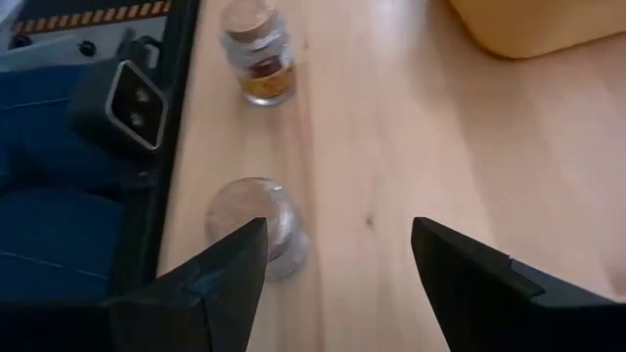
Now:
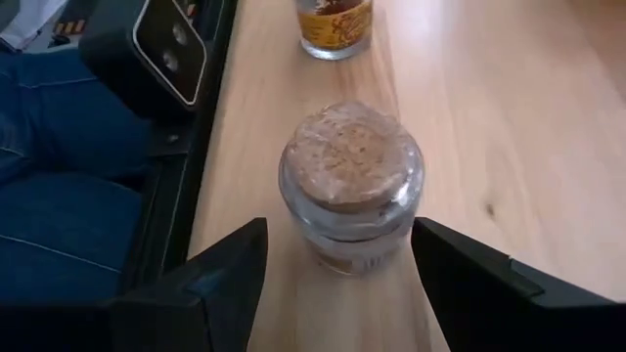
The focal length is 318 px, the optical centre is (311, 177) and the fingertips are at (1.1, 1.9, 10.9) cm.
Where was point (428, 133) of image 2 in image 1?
[331, 163]
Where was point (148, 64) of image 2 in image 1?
[121, 127]
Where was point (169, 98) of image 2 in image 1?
[138, 146]
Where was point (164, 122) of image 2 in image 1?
[135, 162]
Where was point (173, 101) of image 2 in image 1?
[141, 147]
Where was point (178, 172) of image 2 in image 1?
[148, 201]
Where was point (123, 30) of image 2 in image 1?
[101, 107]
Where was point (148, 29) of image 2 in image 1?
[119, 100]
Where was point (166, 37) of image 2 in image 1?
[132, 100]
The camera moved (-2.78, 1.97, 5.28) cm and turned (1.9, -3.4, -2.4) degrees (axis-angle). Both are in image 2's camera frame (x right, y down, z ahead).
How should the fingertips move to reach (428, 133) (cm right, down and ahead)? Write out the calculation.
Match in image 1: (331, 163)
Lens distortion: small
With the camera's turn undone = (331, 163) rotated by (-1.9, 3.4, 2.4) degrees = (350, 175)
Shift in x = 350 - 428 = -78 px
Pixels from centre = 350 - 311 = 39 px
Depth = (focal length * move right - pixels from centre * move ahead) / shift = (318 * (-2.78) - 39 * 5.28) / (-78) = (-884.04 - 205.92) / (-78) = -1089.96 / (-78) = 14.0 cm
Right of the camera = (x - centre x) * depth / focal length = (428 - 311) * 14.0 / 318 = 5.2 cm
Down from the camera = (y - centre y) * depth / focal length = (133 - 177) * 14.0 / 318 = -1.9 cm
From the fingertips = (right, down, depth) - fingertips = (5.2, -1.9, 14.0) - (1.1, 1.9, 10.9) = (4.1, -3.8, 3.1) cm
Would the fingertips close on that exact spot? no
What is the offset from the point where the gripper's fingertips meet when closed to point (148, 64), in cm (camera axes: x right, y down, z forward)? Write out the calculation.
Match in image 1: (121, 127)
Lens distortion: small
With the camera's turn undone = (121, 127) rotated by (-1.9, 3.4, 2.4) degrees = (149, 132)
Shift in y = 132 - 64 = 68 px
Pixels from centre = 132 - 177 = -45 px
Depth = (focal length * move down - pixels from centre * move ahead) / shift = (318 * 1.97 - (-45) * 5.28) / 68 = (626.46 - (-237.6)) / 68 = 864.06 / 68 = 12.7 cm
Right of the camera = (x - centre x) * depth / focal length = (148 - 311) * 12.7 / 318 = -6.5 cm
Down from the camera = (y - centre y) * depth / focal length = (64 - 177) * 12.7 / 318 = -4.5 cm
From the fingertips = (right, down, depth) - fingertips = (-6.5, -4.5, 12.7) - (1.1, 1.9, 10.9) = (-7.6, -6.4, 1.8) cm
Would the fingertips close on that exact spot? no
